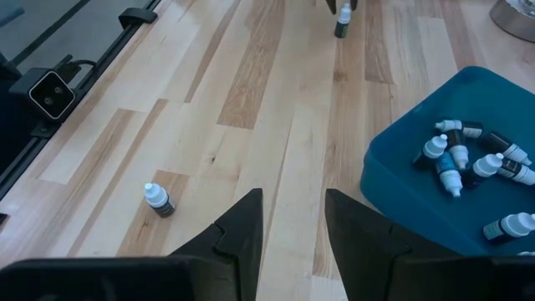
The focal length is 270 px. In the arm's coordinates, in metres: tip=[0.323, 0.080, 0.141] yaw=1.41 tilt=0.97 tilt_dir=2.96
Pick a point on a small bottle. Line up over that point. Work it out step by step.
Small bottle: pixel (156, 196)
Going straight down, the gripper lands at: (275, 275)
Offset right in the picture ≈ -0.105 m
Offset up in the picture ≈ 0.057 m
Picture right, in the arm's axes = (cos(yaw), sin(yaw)) = (cos(1.41), sin(1.41)) = (0.160, 0.987)
Picture up, in the arm's axes = (-sin(yaw), cos(yaw)) = (-0.987, 0.160)
Move = offset right × picture right + offset up × picture up = -0.105 × (0.160, 0.987) + 0.057 × (-0.987, 0.160) = (-0.073, -0.095) m
Target = tip + move = (0.323, 0.080) + (-0.073, -0.095) = (0.250, -0.015) m
Length of the move = √((-0.073)² + (-0.095)²) = 0.120 m
Lined up before the move (within 0.02 m)? 0.120 ≥ 0.02, so no
